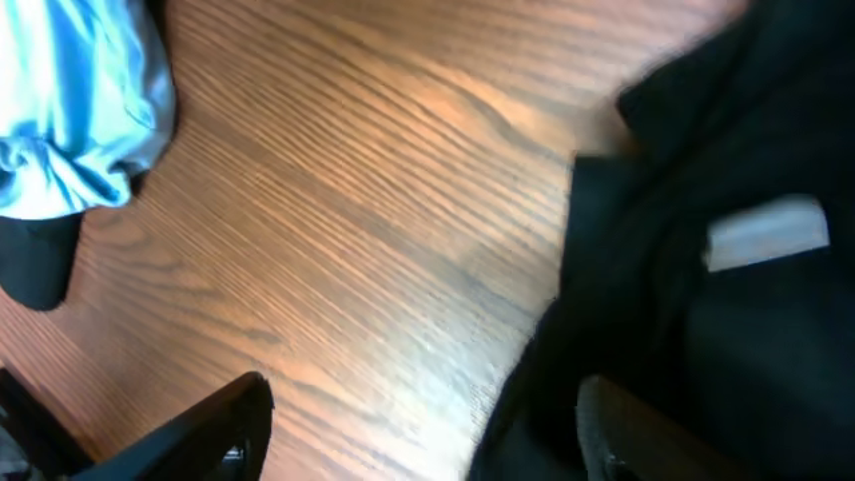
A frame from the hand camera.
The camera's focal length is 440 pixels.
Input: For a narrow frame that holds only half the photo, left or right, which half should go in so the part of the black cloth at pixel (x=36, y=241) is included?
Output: left
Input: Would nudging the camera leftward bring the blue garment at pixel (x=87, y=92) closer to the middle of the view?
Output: yes
